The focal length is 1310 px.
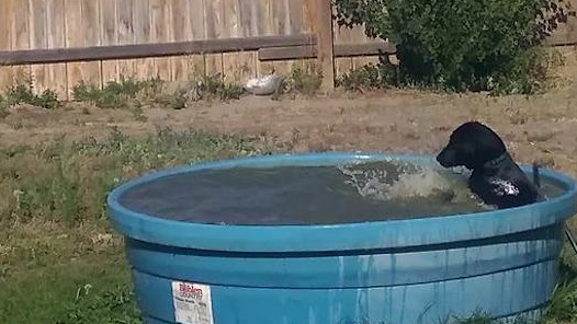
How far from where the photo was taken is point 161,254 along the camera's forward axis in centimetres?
496

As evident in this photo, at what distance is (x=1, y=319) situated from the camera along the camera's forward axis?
5.58 m

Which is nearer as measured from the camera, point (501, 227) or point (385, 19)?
point (501, 227)

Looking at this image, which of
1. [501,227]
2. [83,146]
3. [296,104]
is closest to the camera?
[501,227]

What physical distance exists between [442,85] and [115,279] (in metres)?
6.73

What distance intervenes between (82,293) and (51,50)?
22.4 ft

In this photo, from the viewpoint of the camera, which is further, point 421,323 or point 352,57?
point 352,57

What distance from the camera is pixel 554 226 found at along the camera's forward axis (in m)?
5.06

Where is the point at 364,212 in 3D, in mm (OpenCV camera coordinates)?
(314, 210, 5376)

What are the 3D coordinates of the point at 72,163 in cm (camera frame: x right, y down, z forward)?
(-145, 1, 883)

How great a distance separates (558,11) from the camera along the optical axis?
13347 millimetres

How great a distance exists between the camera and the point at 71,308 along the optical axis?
5678mm

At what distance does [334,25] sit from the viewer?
42.3 ft

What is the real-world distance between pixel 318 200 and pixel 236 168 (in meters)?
0.91

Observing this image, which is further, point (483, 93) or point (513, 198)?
point (483, 93)

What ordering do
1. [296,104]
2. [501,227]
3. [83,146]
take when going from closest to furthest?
[501,227]
[83,146]
[296,104]

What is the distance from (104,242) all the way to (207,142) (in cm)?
261

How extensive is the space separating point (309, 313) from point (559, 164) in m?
4.45

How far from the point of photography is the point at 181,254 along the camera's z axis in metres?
4.86

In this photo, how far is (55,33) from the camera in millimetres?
12499

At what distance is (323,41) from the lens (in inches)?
502

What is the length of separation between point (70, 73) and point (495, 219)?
330 inches

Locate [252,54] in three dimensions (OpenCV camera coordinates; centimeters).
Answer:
(-35, -106, 1283)
